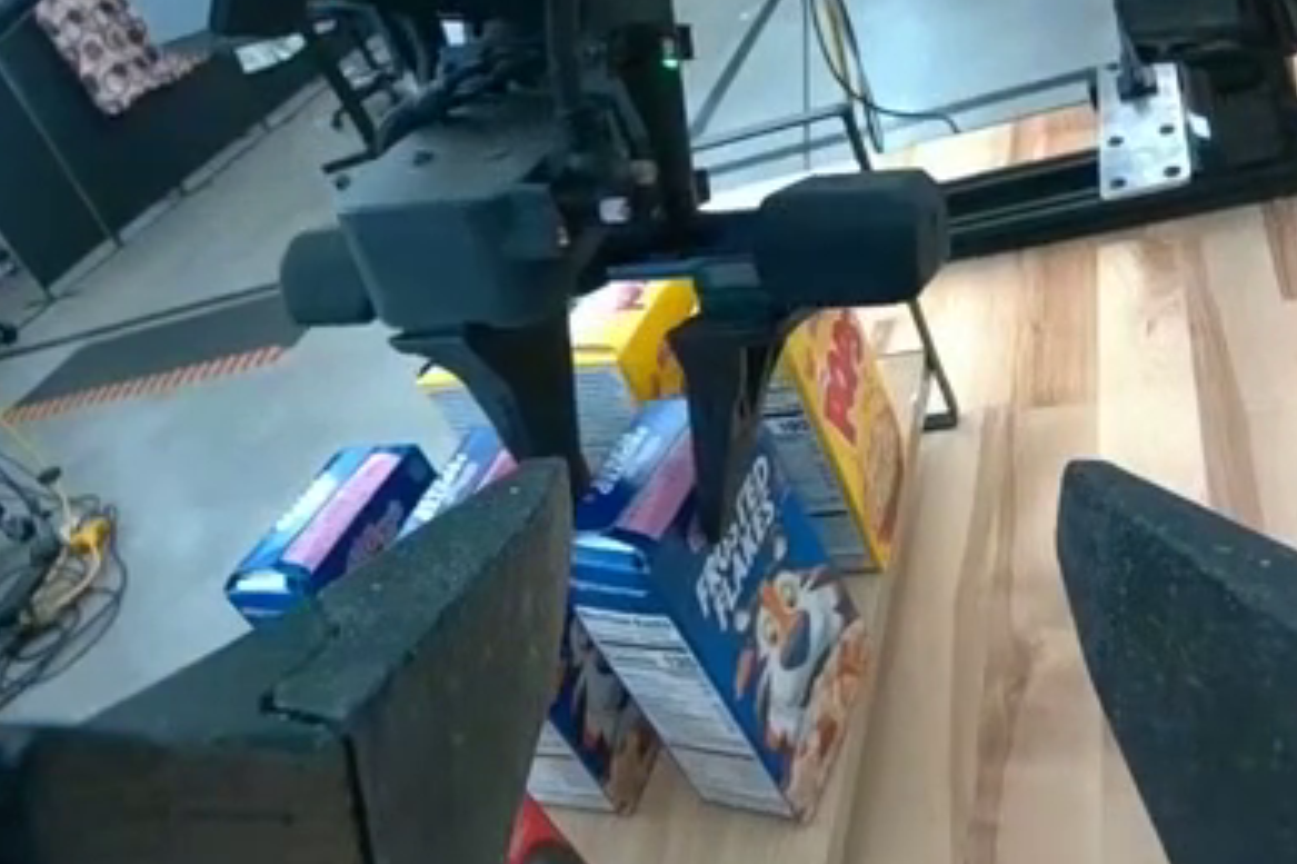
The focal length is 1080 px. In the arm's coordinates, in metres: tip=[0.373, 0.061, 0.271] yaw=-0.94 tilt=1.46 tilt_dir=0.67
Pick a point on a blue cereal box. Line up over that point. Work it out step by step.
Blue cereal box: at (595, 758)
Where the gripper would land: below the picture
Offset right in the picture ~ -0.134 m
Offset up in the picture ~ 0.166 m
Picture right, in the arm's axes = (cos(yaw), sin(yaw)) = (cos(-0.94), sin(-0.94)) = (0.590, -0.808)
Picture up, in the arm's axes = (-sin(yaw), cos(yaw)) = (0.808, 0.590)
Move = offset right * picture right + offset up * picture up = -0.134 * (0.590, -0.808) + 0.166 * (0.808, 0.590) = (0.055, 0.206) m
Goal = tip + move = (0.373, 0.061) + (0.055, 0.206) = (0.428, 0.267) m
Distance to move = sqrt(0.055**2 + 0.206**2) = 0.213 m
Lined up before the move (within 0.02 m)? 0.213 >= 0.02, so no
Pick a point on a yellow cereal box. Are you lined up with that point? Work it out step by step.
Yellow cereal box: at (625, 318)
Where the gripper would land: below the picture
Offset right in the picture ~ -0.087 m
Offset up in the picture ~ 0.274 m
Picture right, in the arm's axes = (cos(yaw), sin(yaw)) = (cos(-0.94), sin(-0.94)) = (0.590, -0.808)
Picture up, in the arm's axes = (-sin(yaw), cos(yaw)) = (0.808, 0.590)
Move = offset right * picture right + offset up * picture up = -0.087 * (0.590, -0.808) + 0.274 * (0.808, 0.590) = (0.170, 0.232) m
Goal = tip + move = (0.373, 0.061) + (0.170, 0.232) = (0.543, 0.293) m
Distance to move = sqrt(0.170**2 + 0.232**2) = 0.288 m
Lined up (within 0.02 m)? 0.288 >= 0.02, so no
